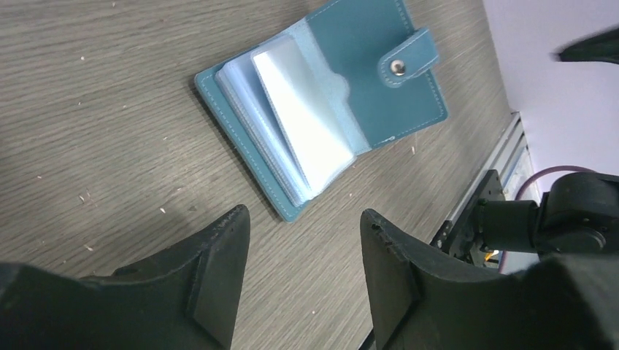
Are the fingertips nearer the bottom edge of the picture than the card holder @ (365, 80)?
Yes.
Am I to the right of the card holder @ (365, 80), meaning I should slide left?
no
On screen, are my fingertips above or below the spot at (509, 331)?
In the camera image, the fingertips are above the spot at (509, 331).
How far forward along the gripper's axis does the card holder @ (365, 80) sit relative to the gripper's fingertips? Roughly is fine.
Still 11 centimetres.
